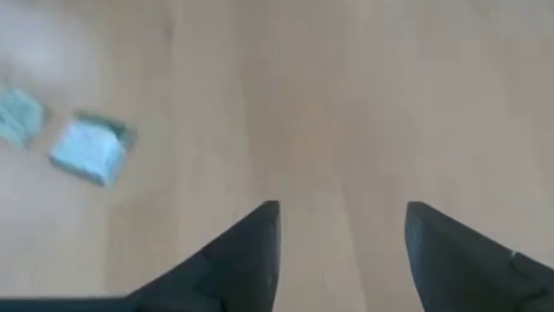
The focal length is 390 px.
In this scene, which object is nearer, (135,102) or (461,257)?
(461,257)

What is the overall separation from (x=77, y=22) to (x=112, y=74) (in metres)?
0.07

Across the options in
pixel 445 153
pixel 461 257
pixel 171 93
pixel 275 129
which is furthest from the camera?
pixel 171 93

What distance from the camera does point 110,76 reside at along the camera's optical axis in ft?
0.95

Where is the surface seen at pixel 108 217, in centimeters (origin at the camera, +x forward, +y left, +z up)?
(24.2, 10.0, -3.7)

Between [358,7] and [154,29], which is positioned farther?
[154,29]

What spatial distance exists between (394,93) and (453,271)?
0.507 ft

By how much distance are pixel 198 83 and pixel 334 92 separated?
0.09 meters

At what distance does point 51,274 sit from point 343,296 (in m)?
0.17

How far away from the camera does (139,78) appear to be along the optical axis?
280mm

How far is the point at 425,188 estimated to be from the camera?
7.50 inches

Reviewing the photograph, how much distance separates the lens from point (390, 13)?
0.24 metres

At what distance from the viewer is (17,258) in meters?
0.25

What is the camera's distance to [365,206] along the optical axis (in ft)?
0.64

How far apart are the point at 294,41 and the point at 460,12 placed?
10.1 centimetres

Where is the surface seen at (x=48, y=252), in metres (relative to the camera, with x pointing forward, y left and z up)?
(0.245, 0.137, -0.058)

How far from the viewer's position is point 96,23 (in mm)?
319

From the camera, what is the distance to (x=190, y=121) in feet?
0.82

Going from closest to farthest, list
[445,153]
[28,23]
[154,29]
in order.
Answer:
[445,153]
[154,29]
[28,23]

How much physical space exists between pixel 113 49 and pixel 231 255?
0.27 m

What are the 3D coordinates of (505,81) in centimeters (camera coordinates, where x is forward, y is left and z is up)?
(19.9, -12.1, 4.0)

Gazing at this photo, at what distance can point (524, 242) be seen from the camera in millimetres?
167
